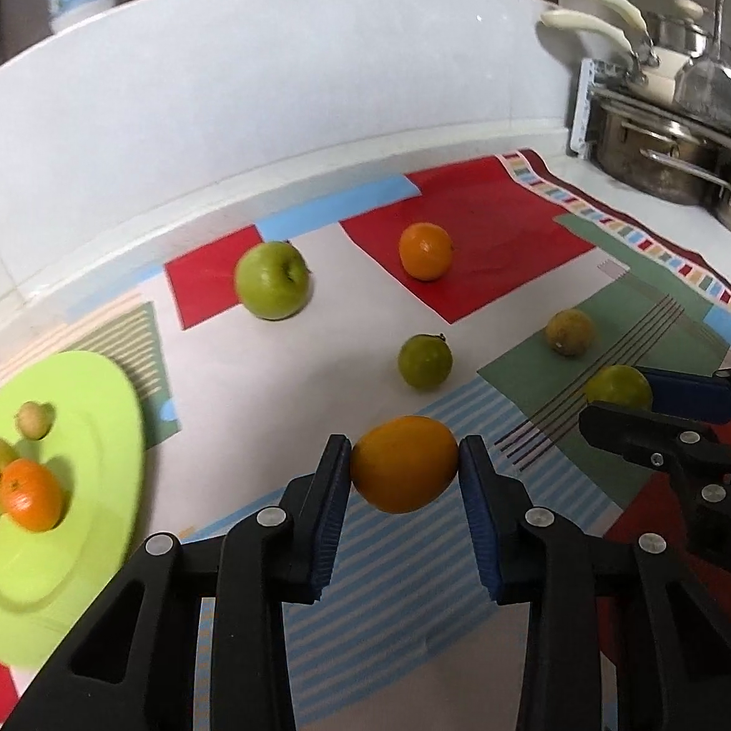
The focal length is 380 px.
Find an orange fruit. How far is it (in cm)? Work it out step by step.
Location: (424, 243)
Opposite edges: (426, 223), (426, 281)
Span in pixels = 281 - 223 = 58 px
True span: about 4.0 cm
Distance from the camera = focal length * true span / span in pixels = 380 * 4.0 / 58 = 26.2 cm
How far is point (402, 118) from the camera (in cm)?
35.4
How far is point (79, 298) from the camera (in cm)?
24.1
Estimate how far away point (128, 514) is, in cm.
13.0
